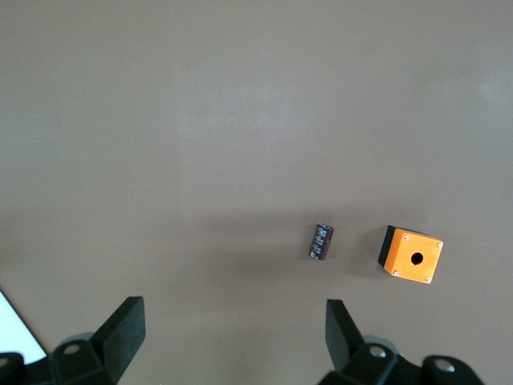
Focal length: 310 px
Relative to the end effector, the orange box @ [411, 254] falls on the right.
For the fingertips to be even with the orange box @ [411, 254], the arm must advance 34.5 centimeters.
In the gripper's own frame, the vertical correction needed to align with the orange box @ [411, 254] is 8.3 centimeters down.
